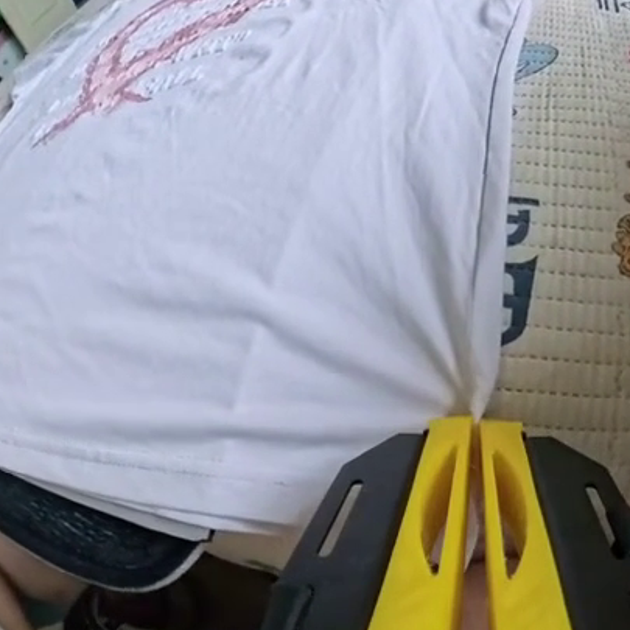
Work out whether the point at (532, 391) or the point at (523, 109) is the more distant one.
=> point at (523, 109)
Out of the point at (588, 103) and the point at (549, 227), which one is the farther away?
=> point at (588, 103)
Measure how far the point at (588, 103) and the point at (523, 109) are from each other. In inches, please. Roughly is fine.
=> 2
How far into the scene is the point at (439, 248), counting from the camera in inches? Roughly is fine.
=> 10
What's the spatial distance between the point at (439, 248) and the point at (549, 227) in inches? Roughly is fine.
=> 3
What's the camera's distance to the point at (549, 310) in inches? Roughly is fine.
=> 9
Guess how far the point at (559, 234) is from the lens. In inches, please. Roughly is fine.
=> 10
